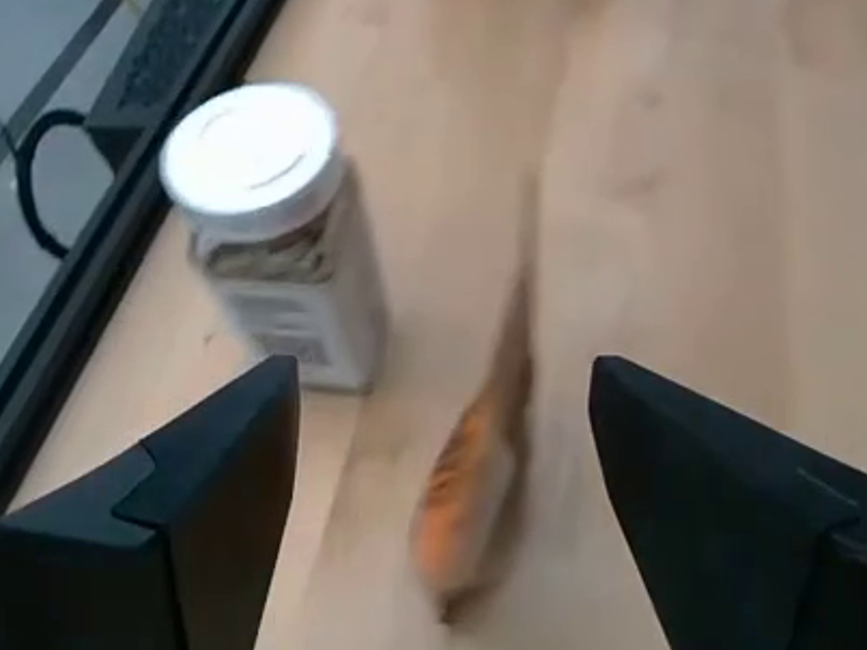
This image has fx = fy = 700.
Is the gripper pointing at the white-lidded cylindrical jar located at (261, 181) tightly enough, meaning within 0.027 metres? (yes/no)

No

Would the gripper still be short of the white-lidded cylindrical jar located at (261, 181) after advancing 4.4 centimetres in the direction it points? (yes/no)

Yes

